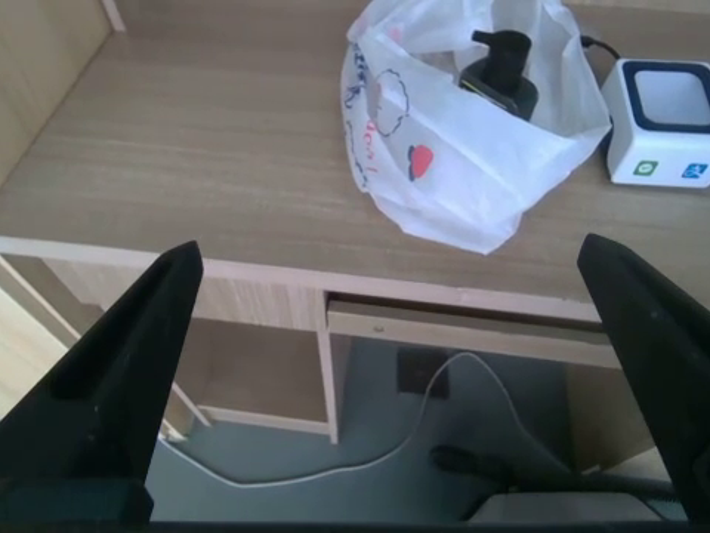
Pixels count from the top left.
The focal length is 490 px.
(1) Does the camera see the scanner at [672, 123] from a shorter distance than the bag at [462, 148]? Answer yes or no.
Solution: no
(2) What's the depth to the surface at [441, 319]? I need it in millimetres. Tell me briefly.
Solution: Looks like 473 mm.
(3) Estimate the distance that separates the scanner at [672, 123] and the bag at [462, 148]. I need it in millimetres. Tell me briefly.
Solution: Straight line: 225 mm.
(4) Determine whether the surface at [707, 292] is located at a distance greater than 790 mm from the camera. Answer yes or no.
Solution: no
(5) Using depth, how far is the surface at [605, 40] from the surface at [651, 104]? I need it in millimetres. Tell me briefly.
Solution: Estimated: 227 mm.
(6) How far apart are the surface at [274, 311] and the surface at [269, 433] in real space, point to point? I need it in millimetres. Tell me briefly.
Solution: I get 583 mm.
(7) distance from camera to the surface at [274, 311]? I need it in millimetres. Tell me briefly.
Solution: About 495 mm.
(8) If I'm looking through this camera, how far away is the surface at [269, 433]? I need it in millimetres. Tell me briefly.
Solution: Close to 990 mm.
